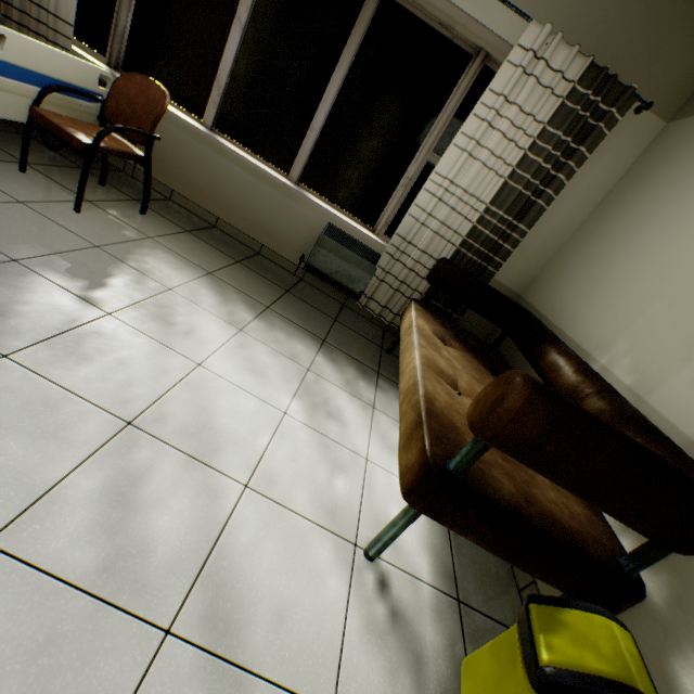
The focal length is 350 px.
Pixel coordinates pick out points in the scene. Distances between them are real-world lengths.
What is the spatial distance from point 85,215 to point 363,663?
292 cm

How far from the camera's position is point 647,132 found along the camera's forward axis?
271cm

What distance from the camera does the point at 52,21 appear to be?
9.31 ft

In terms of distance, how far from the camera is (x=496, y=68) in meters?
2.82

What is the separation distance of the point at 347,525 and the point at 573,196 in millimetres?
3169

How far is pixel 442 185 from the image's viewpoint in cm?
290

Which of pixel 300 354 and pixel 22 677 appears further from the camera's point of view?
pixel 300 354

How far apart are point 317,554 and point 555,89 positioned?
11.2 feet

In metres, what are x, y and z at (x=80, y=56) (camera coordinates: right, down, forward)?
(-2.29, -2.49, 2.98)

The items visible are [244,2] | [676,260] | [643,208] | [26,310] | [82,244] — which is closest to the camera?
[26,310]

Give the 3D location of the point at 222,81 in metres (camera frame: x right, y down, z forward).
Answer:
(-1.11, -2.37, 3.11)

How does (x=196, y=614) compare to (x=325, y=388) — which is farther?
(x=325, y=388)

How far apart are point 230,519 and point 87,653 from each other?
47 centimetres

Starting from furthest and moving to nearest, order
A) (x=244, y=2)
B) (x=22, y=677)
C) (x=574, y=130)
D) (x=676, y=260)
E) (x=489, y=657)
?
(x=244, y=2), (x=574, y=130), (x=676, y=260), (x=489, y=657), (x=22, y=677)

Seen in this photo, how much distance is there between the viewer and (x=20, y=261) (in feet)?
5.55

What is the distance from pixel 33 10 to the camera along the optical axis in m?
2.82

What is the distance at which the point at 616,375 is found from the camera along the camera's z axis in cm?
184

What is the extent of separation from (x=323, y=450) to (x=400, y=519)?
1.87ft

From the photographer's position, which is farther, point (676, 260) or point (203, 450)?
point (676, 260)

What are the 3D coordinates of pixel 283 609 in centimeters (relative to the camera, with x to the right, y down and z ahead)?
(-20, 82, 108)

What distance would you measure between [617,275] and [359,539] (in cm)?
226

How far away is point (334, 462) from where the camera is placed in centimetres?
171

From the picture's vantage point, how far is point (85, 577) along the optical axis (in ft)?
2.97
